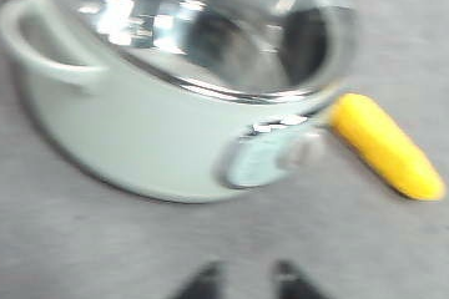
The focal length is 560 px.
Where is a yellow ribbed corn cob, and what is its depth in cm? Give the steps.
Location: (362, 123)
Opposite edges: (371, 166), (405, 133)
Size in pixels = sqrt((405 - 371)**2 + (166 - 133)**2) = 47 px
Real size ~ 4.5 cm
Distance from the camera = focal length * real size / size in pixels = 560 * 4.5 / 47 = 53.6 cm
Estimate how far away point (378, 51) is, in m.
0.688
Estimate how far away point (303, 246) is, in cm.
47.1
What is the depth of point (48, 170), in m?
0.429
